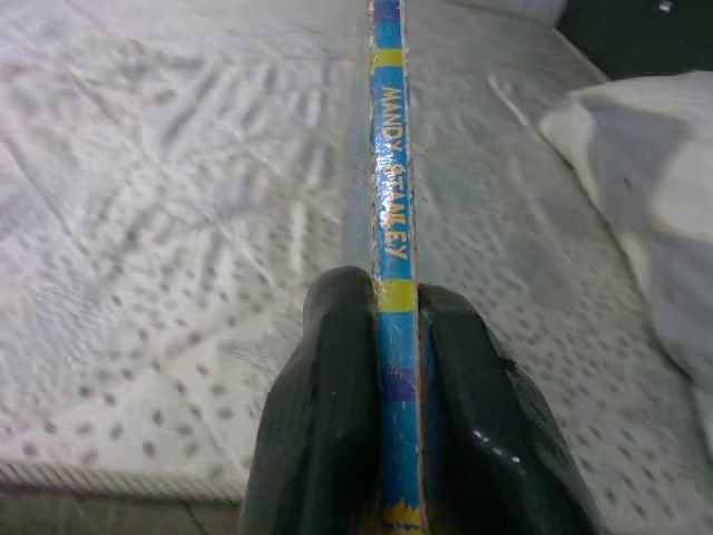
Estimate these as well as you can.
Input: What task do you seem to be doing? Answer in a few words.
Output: Picking up or moving a book
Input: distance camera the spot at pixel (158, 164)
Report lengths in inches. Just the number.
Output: 16.6
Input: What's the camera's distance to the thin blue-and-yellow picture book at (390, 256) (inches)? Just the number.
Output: 3.2
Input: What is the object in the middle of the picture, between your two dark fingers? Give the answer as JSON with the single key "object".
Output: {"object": "thin book with a blue and yellow spine"}
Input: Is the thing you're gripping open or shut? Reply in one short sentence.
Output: It is shut, with its spine facing the camera.
